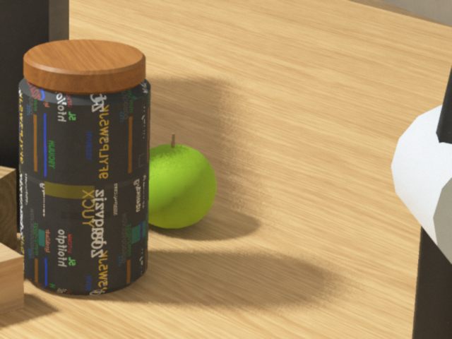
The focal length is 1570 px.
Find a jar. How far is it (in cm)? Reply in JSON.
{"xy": [84, 166], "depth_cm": 94.9}
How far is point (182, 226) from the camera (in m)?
1.083
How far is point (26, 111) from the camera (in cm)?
95.6
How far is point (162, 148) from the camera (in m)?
1.082
